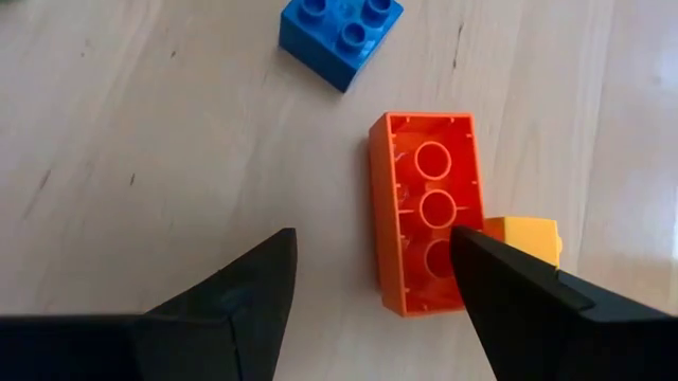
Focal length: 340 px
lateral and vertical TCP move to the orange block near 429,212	19 mm right, 10 mm up
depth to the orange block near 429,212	111 mm
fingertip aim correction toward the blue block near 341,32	10 mm left, 65 mm up
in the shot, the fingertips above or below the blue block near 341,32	below
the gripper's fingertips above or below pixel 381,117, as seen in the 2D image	below
